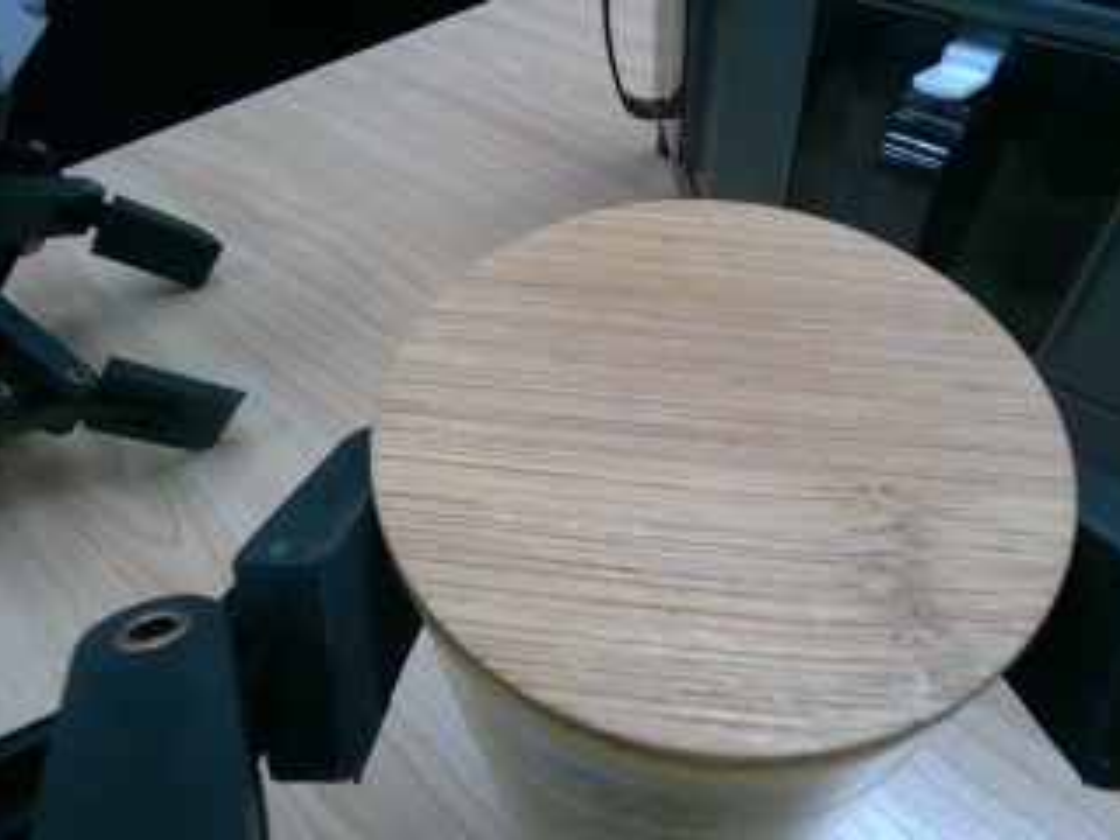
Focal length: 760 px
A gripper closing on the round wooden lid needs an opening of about 2.2 in.
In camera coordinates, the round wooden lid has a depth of 2.4 in.
